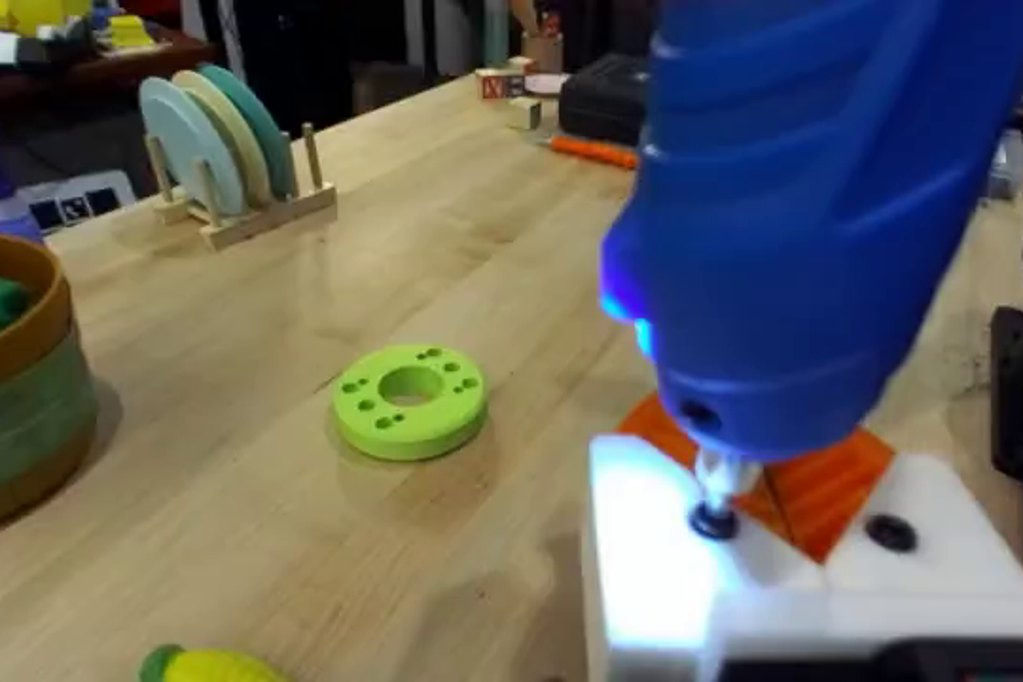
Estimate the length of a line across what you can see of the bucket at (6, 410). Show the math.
Physical size ≈ 13.7 cm
Edges: (30, 243), (30, 506)
Apparent size = 506 − 243 = 263 px
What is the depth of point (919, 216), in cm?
10.1
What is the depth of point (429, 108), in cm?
88.0
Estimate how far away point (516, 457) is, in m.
0.39
